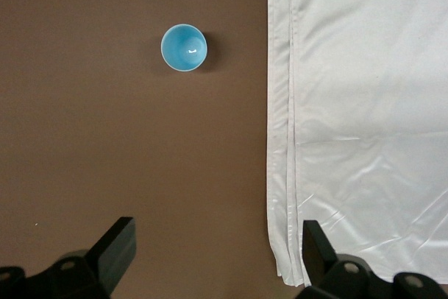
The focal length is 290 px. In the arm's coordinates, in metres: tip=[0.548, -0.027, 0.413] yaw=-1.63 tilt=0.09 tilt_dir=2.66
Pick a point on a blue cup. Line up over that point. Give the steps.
Blue cup: at (184, 46)
Where the gripper would land: (240, 121)
Error right in the image ≈ -0.103 m
Error up in the image ≈ 0.147 m
Image right, in the arm's axes = (cos(yaw), sin(yaw)) = (cos(-1.63), sin(-1.63)) = (-0.059, -0.998)
Image up, in the arm's axes = (-sin(yaw), cos(yaw)) = (0.998, -0.059)
Move = error right · image right + error up · image up = -0.103 · (-0.059, -0.998) + 0.147 · (0.998, -0.059) = (0.153, 0.094) m
New position = tip + move = (0.548, -0.027) + (0.153, 0.094) = (0.701, 0.067) m
Length of the move = √(0.153² + 0.094²) = 0.180 m
Already lined up (within 0.02 m)? 0.180 ≥ 0.02, so no
